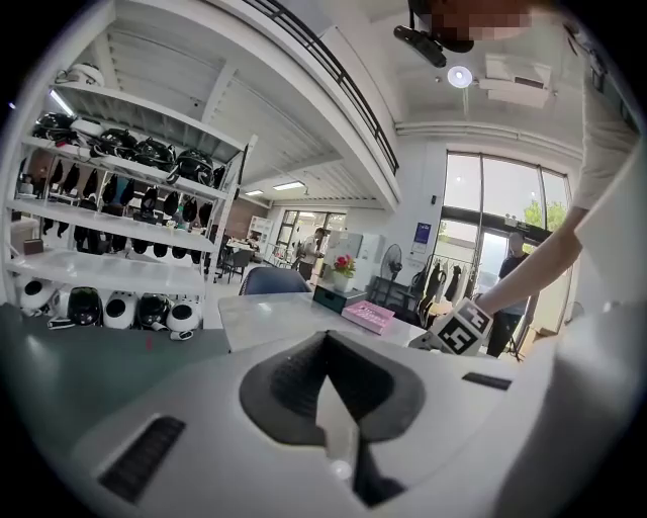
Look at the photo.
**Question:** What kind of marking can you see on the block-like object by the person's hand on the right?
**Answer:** It has a black-and-white square pattern that looks like a fiducial marker.

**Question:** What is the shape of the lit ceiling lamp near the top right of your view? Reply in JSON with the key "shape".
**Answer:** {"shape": "round"}

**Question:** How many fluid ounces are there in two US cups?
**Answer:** Two US cups hold 16 US fluid ounces.

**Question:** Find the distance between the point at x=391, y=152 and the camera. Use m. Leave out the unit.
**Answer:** 2.95

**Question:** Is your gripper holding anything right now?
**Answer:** No, nothing appears to be held in my gripper.

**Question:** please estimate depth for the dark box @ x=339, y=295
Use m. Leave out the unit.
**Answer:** 0.58

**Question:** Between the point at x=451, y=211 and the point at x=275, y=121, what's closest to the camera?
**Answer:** point at x=275, y=121

